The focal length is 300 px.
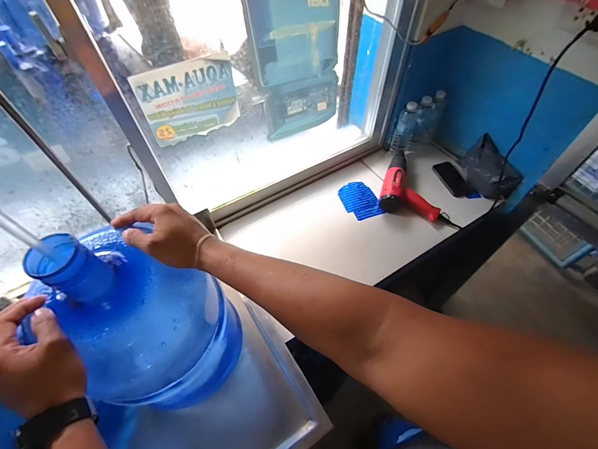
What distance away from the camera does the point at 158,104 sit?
2.014ft

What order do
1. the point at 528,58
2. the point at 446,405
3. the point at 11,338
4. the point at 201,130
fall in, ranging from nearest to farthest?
the point at 446,405
the point at 11,338
the point at 201,130
the point at 528,58

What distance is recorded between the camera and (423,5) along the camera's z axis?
77.2cm

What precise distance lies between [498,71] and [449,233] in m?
0.50

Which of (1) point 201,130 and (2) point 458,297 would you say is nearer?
(1) point 201,130

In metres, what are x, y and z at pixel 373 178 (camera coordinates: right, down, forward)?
(0.261, -0.162, 1.058)

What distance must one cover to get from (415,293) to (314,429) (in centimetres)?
112.6

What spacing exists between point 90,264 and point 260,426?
1.677 ft

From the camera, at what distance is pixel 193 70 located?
1.993ft

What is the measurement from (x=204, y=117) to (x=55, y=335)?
0.52m

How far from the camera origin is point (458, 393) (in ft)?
0.75

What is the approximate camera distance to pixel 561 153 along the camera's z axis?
2.563 ft

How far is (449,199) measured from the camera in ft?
3.35

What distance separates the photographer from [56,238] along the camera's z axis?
327mm

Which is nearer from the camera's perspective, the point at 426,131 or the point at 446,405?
the point at 446,405

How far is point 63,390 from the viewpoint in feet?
1.05

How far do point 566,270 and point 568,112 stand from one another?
4.447 feet

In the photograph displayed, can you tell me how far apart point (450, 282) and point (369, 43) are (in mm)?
1072

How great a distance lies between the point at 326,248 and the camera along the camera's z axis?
980 millimetres

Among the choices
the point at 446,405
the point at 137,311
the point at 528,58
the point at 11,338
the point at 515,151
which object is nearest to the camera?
the point at 446,405

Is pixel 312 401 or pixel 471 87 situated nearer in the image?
pixel 312 401

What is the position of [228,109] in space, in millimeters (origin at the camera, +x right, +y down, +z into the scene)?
(-166, -271, 710)

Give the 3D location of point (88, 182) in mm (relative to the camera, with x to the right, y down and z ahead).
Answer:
(-484, -96, 691)
